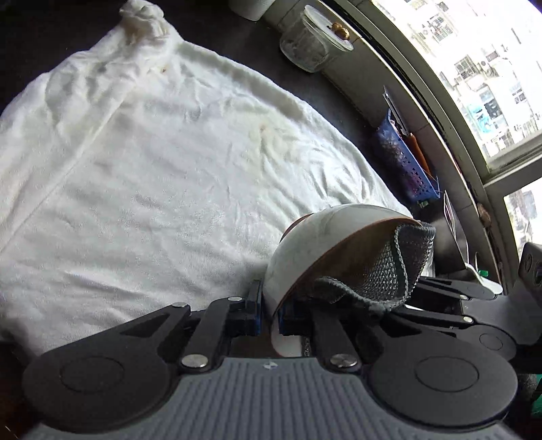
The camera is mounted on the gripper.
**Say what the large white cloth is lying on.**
The large white cloth is lying on a dark surface.

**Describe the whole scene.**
A large, wrinkled white cloth is spread over a dark surface, with a black gripper at the bottom of the view holding or touching a pale curved object and a piece of grey fabric. Along the far edge are a clear container and a blue holder with long thin items in it. Bright windows at the upper right look out on buildings.

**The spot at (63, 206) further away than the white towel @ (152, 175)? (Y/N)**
N

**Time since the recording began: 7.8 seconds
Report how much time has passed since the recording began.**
7.8 seconds have passed since the recording began.

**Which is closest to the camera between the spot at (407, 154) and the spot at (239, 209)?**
spot at (239, 209)

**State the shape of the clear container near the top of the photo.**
The clear container is roughly cylindrical.

